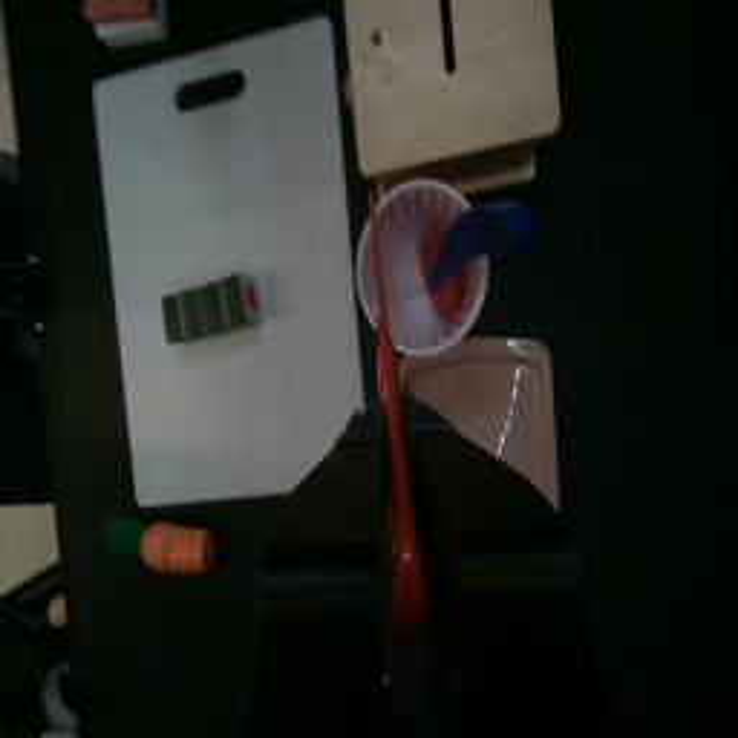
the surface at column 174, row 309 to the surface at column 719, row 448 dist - 546 mm
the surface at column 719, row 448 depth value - 423 mm
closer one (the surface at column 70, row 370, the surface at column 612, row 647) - The surface at column 612, row 647
